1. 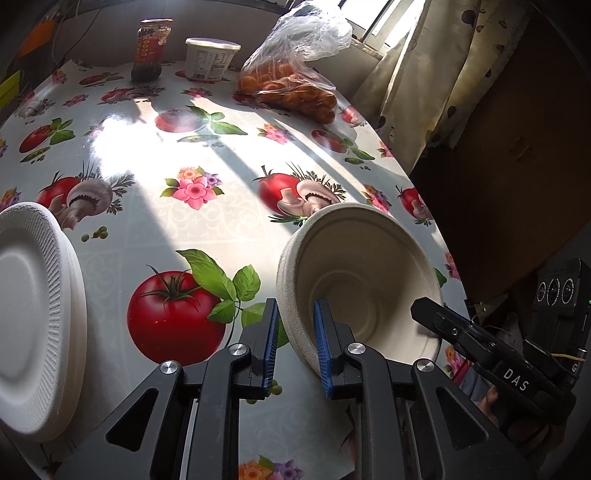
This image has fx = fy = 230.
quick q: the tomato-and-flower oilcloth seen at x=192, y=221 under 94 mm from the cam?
No.
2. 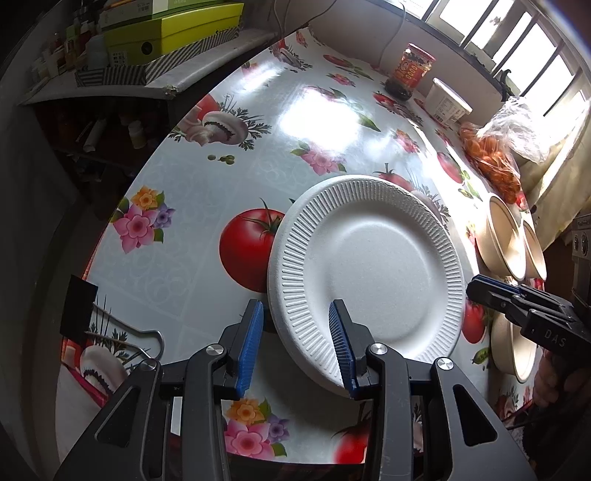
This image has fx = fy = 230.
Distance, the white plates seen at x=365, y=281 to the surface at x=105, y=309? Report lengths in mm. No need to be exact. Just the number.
197
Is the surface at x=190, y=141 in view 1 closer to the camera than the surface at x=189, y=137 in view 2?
No.
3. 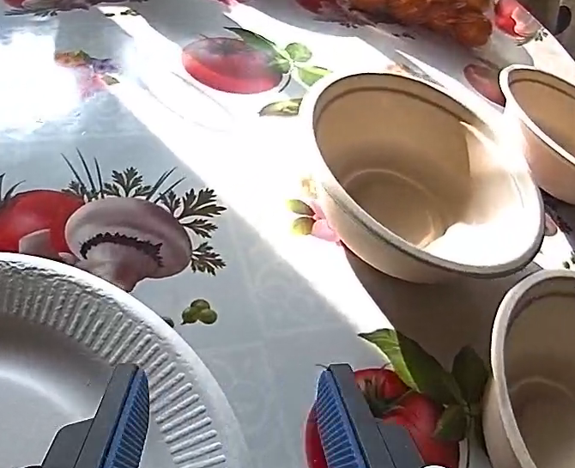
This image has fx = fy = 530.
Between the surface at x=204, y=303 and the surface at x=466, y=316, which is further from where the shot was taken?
surface at x=466, y=316
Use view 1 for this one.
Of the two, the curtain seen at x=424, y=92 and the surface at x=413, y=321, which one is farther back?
curtain seen at x=424, y=92
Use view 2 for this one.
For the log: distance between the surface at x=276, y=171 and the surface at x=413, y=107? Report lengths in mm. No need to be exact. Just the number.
425
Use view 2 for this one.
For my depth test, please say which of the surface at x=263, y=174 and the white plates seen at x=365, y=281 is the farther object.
surface at x=263, y=174
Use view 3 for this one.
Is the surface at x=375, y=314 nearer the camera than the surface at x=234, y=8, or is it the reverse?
surface at x=375, y=314
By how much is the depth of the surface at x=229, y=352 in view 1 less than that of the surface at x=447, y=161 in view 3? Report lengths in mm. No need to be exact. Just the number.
216
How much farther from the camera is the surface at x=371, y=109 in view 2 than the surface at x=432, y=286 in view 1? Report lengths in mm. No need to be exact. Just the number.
154
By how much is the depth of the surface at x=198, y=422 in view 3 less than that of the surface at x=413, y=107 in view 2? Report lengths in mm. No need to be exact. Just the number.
236
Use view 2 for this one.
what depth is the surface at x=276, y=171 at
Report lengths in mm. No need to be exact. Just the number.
201
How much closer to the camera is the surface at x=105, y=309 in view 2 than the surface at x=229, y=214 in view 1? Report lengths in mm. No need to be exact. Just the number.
77
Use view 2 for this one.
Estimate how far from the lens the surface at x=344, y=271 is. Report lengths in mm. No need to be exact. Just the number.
163
